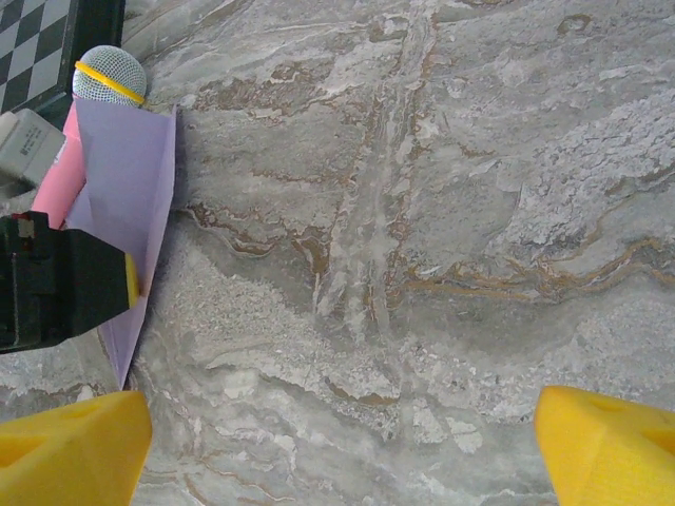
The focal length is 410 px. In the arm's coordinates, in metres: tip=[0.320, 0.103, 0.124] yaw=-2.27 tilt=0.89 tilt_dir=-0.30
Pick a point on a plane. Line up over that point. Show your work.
Plane: pixel (132, 195)
Going straight down, the gripper lands at: (449, 405)
Offset right in the image ≈ -0.206 m
Offset up in the image ≈ 0.147 m
Image right, in the arm's axes = (cos(yaw), sin(yaw)) = (cos(-2.27), sin(-2.27)) = (-0.644, -0.765)
Image up, in the arm's axes = (-sin(yaw), cos(yaw)) = (0.765, -0.644)
Move = offset right × image right + offset up × image up = -0.206 × (-0.644, -0.765) + 0.147 × (0.765, -0.644) = (0.245, 0.063) m
Target = tip + move = (0.320, 0.103) + (0.245, 0.063) = (0.565, 0.166) m
Distance to move = √(0.245² + 0.063²) = 0.253 m
Already lined up (within 0.02 m)? 0.253 ≥ 0.02, so no
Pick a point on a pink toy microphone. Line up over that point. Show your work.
Pink toy microphone: pixel (100, 90)
Going straight down, the gripper lands at: (449, 405)
Offset right in the image ≈ -0.228 m
Offset up in the image ≈ 0.230 m
Image right, in the arm's axes = (cos(yaw), sin(yaw)) = (cos(-2.27), sin(-2.27)) = (-0.644, -0.765)
Image up, in the arm's axes = (-sin(yaw), cos(yaw)) = (0.765, -0.644)
Move = offset right × image right + offset up × image up = -0.228 × (-0.644, -0.765) + 0.230 × (0.765, -0.644) = (0.323, 0.026) m
Target = tip + move = (0.320, 0.103) + (0.323, 0.026) = (0.643, 0.129) m
Distance to move = √(0.323² + 0.026²) = 0.324 m
Already lined up (within 0.02 m)? 0.324 ≥ 0.02, so no
